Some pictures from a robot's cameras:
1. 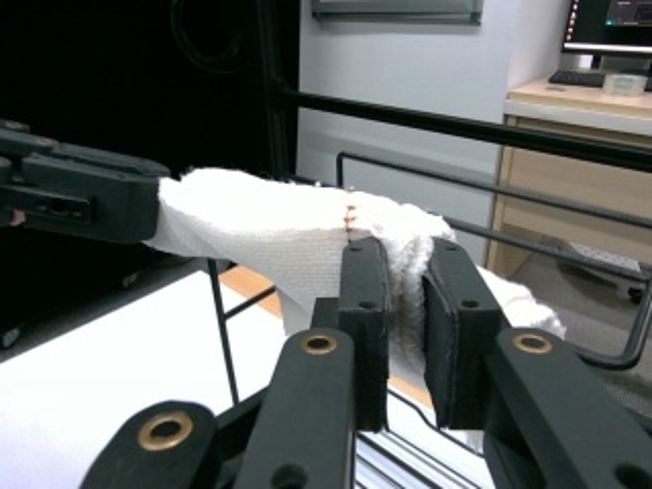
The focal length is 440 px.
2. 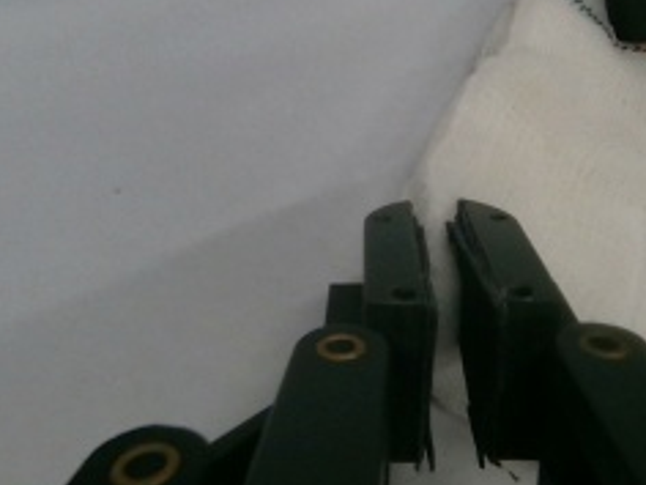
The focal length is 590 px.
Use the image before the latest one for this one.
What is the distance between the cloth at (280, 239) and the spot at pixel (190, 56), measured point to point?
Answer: ~4.7 feet
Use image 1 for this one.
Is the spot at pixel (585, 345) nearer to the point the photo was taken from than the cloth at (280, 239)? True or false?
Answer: false
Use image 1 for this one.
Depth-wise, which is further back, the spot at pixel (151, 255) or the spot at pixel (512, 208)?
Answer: The spot at pixel (151, 255) is the farther one.
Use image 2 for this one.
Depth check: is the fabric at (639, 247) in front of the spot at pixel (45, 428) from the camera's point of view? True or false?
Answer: false
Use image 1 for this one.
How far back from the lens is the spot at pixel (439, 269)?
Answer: It's roughly 0.3 feet from the lens.
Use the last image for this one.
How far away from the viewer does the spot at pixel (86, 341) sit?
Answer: 0.3 feet, roughly.
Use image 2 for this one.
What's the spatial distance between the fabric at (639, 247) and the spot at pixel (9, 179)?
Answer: Around 0.4 feet, point to point.
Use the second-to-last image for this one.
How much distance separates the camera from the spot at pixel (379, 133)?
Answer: I'd say 5.2 feet.
